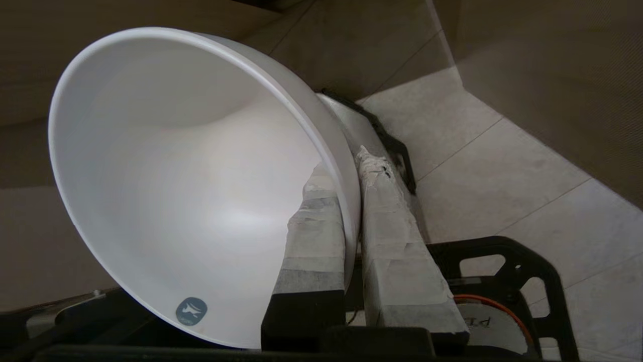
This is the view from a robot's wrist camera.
Input: Do you know how wide the small grey logo is?
Output: 0.012 meters
Input: What is the depth value of the small grey logo?
Output: 0.144 meters
